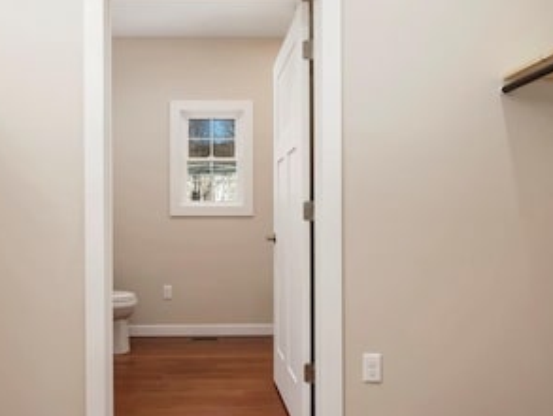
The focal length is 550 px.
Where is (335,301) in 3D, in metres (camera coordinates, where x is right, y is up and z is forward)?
(0.21, -0.36, 2.14)

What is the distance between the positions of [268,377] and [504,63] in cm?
210

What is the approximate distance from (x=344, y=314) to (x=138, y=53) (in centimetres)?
319

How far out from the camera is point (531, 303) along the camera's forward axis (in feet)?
7.31

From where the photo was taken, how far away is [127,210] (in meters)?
4.42

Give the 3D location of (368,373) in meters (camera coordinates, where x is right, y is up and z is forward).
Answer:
(0.35, -0.64, 2.16)

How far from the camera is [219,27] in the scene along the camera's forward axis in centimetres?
431

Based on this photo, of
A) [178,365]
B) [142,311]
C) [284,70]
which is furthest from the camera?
[142,311]

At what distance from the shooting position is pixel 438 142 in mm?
2201

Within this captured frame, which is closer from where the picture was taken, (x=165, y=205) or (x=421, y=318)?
(x=421, y=318)

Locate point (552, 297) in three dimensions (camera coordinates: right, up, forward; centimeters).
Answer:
(105, -35, 224)

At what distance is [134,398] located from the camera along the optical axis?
282cm

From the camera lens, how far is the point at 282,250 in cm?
285

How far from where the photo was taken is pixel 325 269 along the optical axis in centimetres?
215

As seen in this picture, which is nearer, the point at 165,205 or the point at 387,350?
the point at 387,350

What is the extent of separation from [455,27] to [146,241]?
9.81ft

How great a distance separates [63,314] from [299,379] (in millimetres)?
1019

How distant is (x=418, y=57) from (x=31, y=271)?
1702mm

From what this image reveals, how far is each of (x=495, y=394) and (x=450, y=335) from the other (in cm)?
29

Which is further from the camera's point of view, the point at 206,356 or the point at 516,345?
the point at 206,356

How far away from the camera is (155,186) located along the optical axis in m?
4.46

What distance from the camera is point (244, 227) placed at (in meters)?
4.54

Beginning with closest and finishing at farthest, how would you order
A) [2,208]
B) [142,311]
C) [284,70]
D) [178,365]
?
[2,208] < [284,70] < [178,365] < [142,311]
